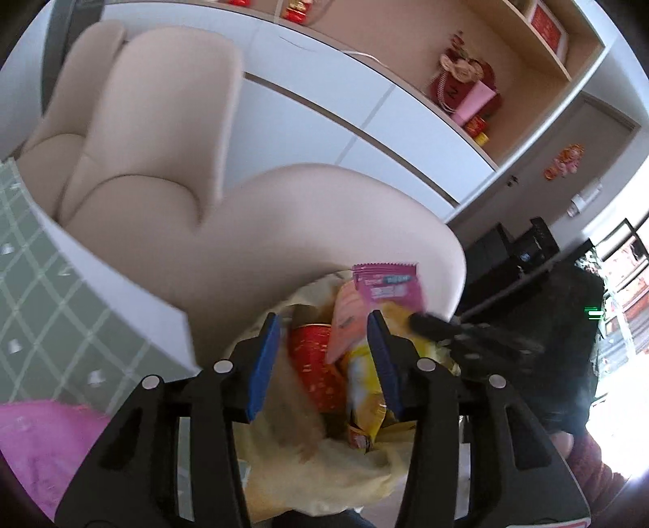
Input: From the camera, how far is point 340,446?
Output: 0.131 meters
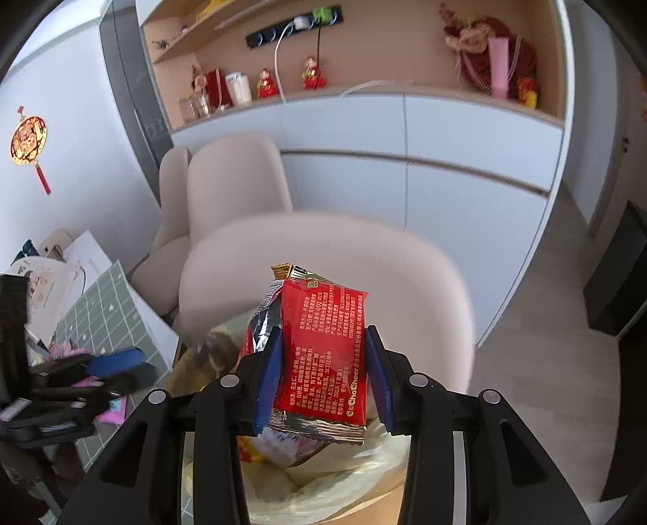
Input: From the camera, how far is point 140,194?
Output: 1.665 meters
